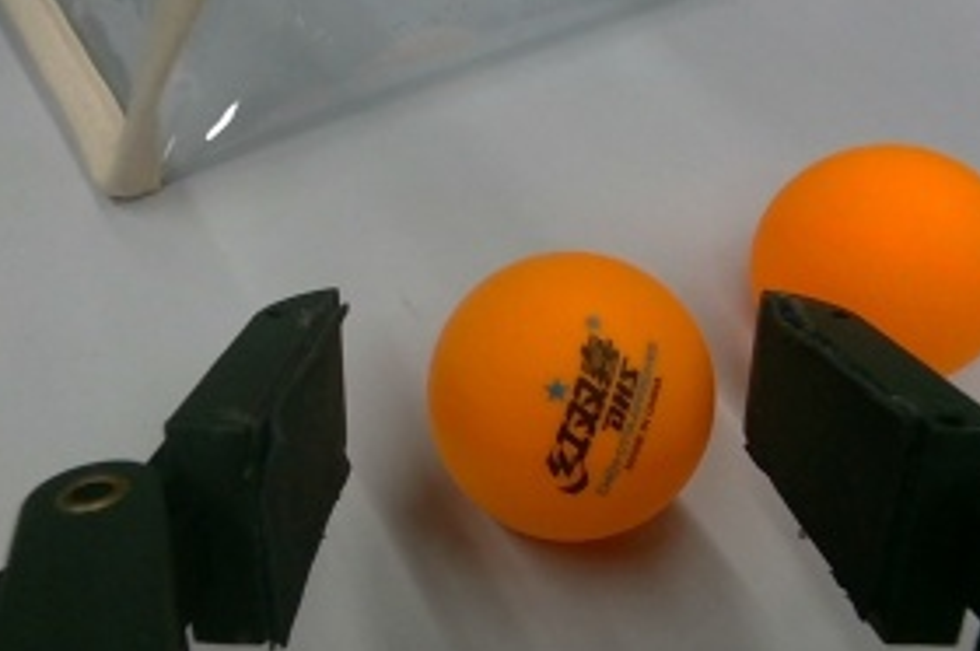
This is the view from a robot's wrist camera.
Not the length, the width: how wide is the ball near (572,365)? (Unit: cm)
3.6

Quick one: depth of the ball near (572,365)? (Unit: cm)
8.9

